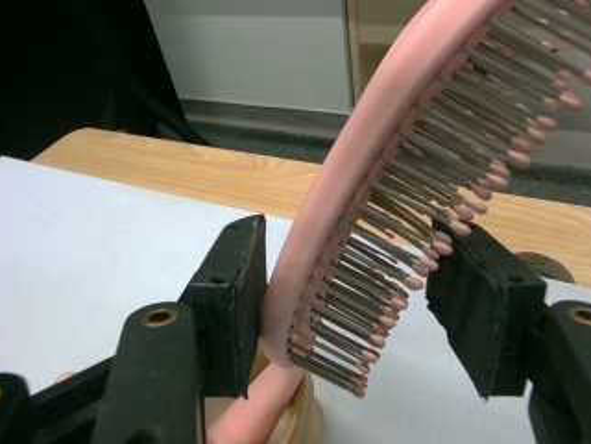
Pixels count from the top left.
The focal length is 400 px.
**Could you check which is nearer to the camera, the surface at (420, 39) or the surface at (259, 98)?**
The surface at (420, 39).

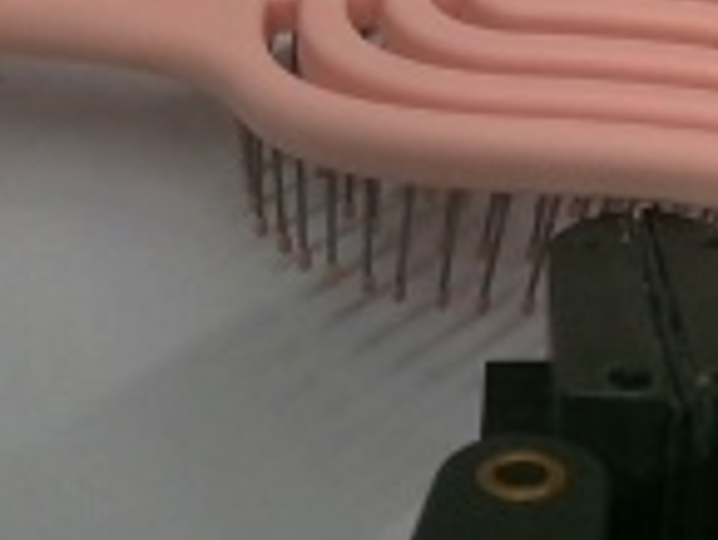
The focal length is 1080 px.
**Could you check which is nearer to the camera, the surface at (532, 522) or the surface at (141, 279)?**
The surface at (532, 522).

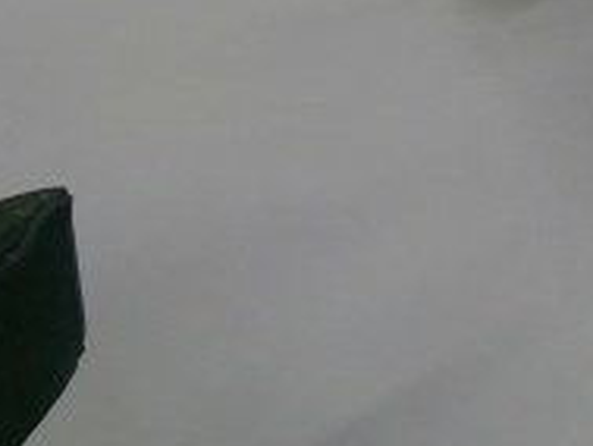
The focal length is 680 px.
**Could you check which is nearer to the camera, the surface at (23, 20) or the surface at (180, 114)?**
The surface at (180, 114).

